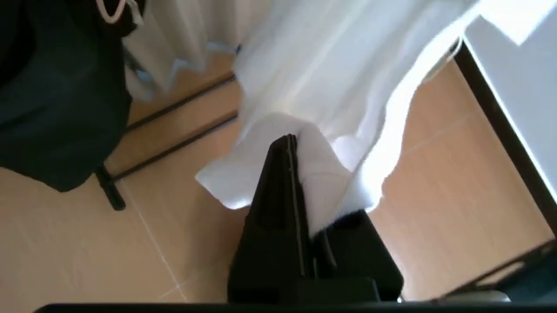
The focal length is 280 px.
pixel (x=130, y=198) depth from viewpoint: 117.5 cm
camera range to pixel (x=161, y=183): 119.8 cm
d(pixel (x=161, y=183), pixel (x=544, y=116)): 165.4 cm
pixel (x=88, y=136) camera depth: 43.5 cm
pixel (x=88, y=136) → pixel (x=473, y=231) length: 158.3 cm
direct distance pixel (x=130, y=198)–pixel (x=221, y=265): 47.1 cm
pixel (x=544, y=116) z distance from camera: 121.2 cm
